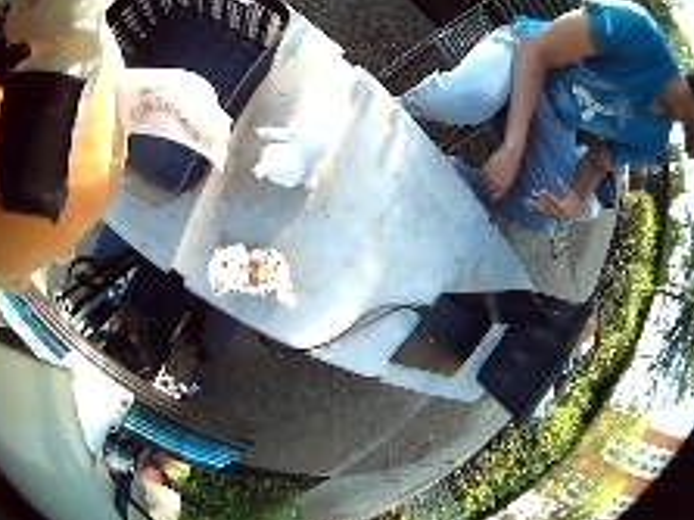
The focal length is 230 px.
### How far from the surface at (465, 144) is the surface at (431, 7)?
832mm

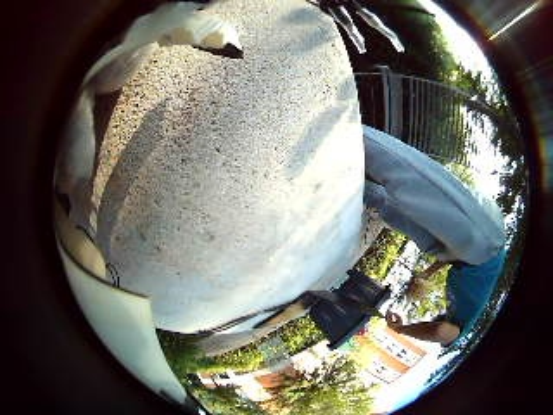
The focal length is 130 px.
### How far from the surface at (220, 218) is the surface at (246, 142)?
68mm

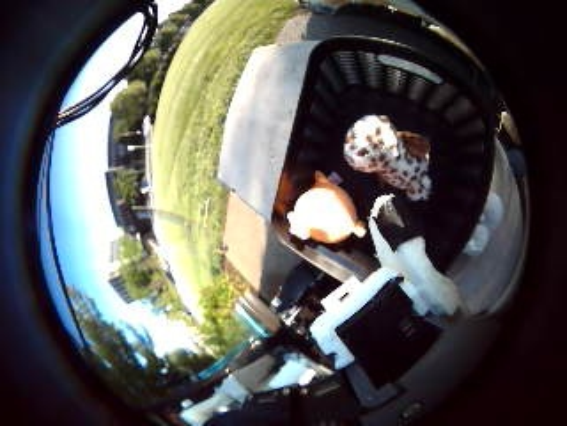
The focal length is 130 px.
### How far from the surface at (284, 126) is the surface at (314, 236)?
293mm

